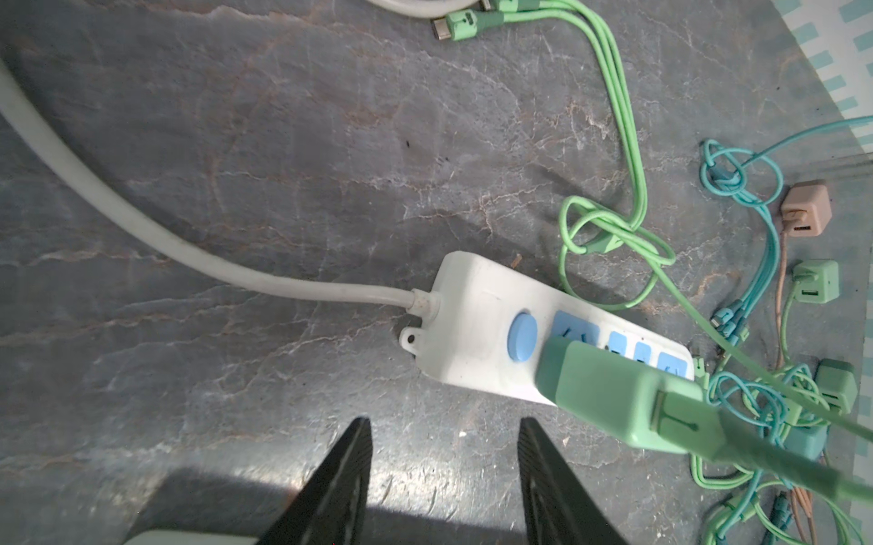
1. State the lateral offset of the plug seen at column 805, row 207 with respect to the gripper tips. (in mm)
right 379 mm
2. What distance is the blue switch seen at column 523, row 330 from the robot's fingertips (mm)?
59 mm
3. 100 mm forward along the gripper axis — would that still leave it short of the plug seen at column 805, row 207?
yes
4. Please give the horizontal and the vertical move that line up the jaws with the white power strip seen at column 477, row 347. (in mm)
right 16 mm, up 3 mm
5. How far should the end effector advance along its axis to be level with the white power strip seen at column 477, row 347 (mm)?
36 mm
